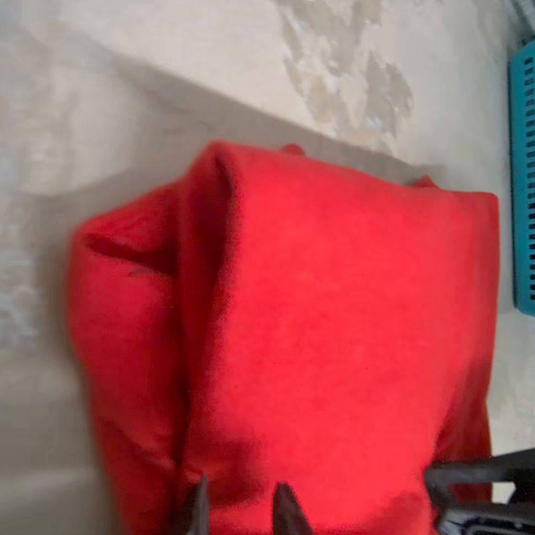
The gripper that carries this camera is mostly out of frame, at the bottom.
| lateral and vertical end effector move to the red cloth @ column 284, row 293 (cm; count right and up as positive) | (+1.2, +4.4) |
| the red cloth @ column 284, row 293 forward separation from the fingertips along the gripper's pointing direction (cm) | 2.2 |
